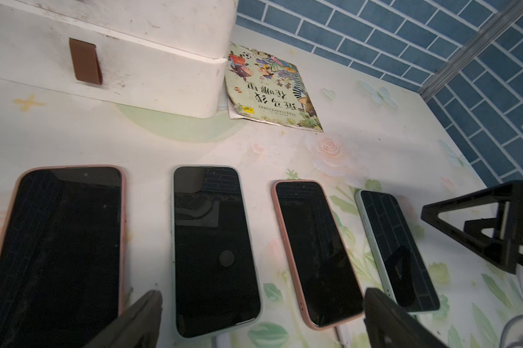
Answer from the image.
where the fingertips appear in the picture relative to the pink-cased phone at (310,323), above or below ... Above
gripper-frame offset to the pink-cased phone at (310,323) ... Right by 2 in, down by 4 in and forward by 2 in
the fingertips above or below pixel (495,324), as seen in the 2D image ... Above
